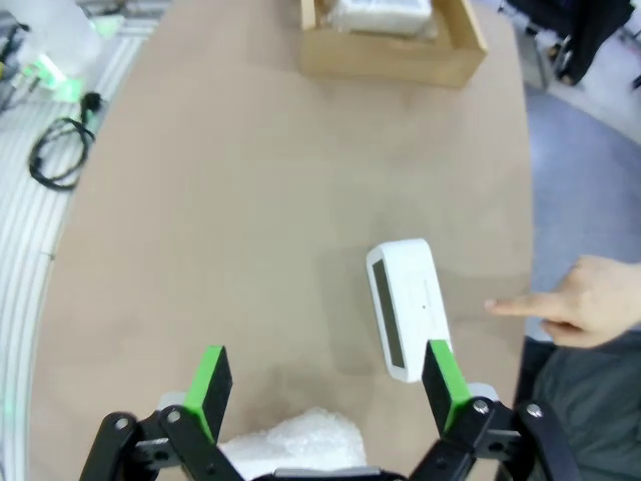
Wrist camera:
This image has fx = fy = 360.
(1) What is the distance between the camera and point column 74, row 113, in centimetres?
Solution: 55.1 cm
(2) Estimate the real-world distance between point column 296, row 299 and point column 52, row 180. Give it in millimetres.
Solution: 498 mm
